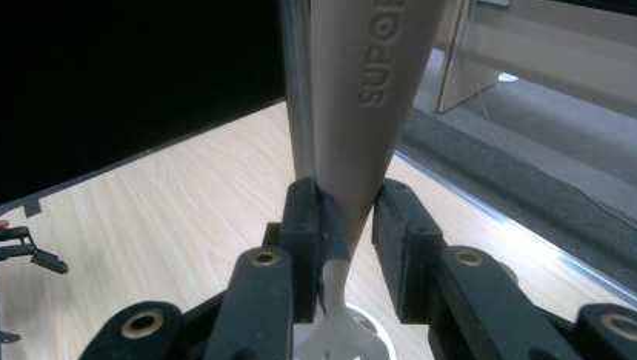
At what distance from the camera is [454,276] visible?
0.212 feet

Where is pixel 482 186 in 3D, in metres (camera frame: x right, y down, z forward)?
(0.768, 0.033, 1.571)

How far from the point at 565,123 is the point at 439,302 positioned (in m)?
2.33

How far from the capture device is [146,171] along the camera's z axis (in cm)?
59.8

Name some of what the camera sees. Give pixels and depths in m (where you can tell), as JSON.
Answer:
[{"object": "pole", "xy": [297, 96]}, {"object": "handle", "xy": [366, 96], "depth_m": 0.068}]

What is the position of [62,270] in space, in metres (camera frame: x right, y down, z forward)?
(-0.310, 0.109, 0.397)

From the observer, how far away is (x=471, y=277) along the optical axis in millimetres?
64

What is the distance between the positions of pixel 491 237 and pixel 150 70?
0.71 m

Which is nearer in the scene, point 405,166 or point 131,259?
point 131,259

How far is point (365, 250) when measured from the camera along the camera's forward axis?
1.515 ft

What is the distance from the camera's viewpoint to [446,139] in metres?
1.84

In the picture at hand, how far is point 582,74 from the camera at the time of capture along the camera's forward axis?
139.4 centimetres

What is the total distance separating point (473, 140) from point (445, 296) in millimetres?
1949

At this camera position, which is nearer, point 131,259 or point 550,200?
point 131,259

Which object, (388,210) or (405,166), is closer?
(388,210)

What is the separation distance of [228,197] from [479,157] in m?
1.53

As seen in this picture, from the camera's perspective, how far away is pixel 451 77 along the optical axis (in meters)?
1.90

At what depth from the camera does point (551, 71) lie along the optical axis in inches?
58.36
